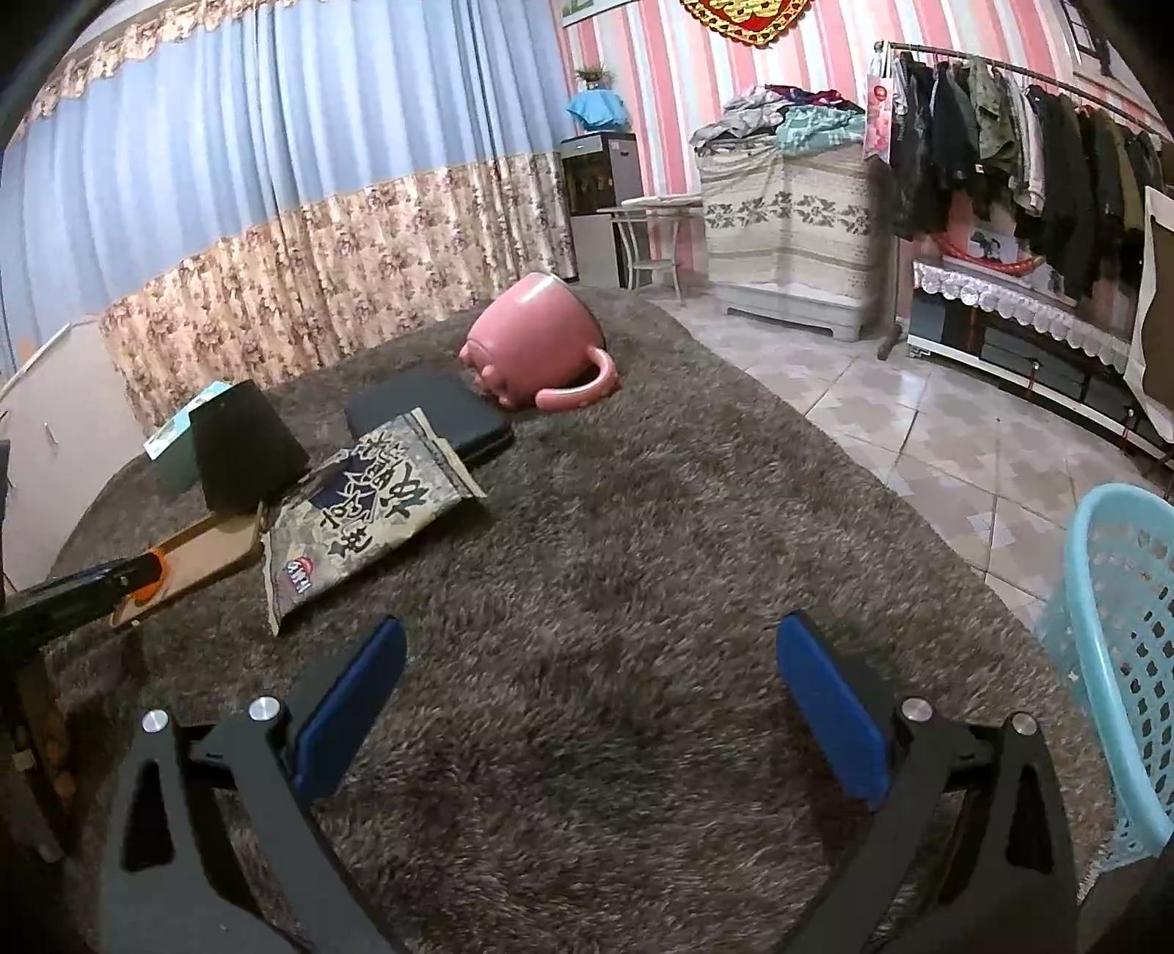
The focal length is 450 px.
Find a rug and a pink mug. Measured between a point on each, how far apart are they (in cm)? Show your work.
Rug: at (588, 763), depth ≈ 10.7 cm
Pink mug: at (536, 339), depth ≈ 25.7 cm
Offset in the image plane ≈ 16.4 cm
Depth offset = 25.7 − 10.7 = 15.0 cm
Total distance = √(offset in the image plane² + depth offset²) = √(16.4² + 15.0²) = 22.2 cm
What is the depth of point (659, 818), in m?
0.09
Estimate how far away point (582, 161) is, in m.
2.20
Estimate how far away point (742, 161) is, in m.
1.45
